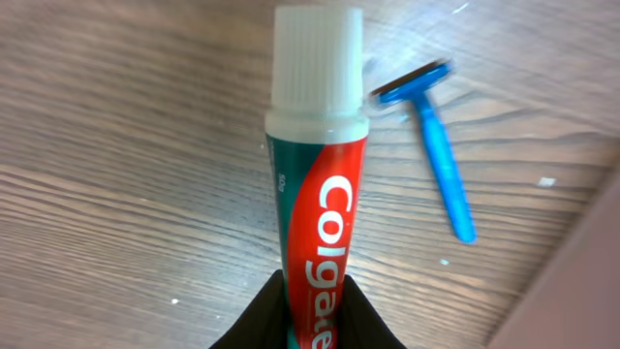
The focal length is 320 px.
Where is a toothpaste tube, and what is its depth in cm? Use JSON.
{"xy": [315, 121], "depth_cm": 5.8}
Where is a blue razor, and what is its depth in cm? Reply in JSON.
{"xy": [405, 88], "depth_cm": 17.1}
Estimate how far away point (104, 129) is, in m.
0.188
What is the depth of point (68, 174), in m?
0.199
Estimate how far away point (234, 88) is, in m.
0.179
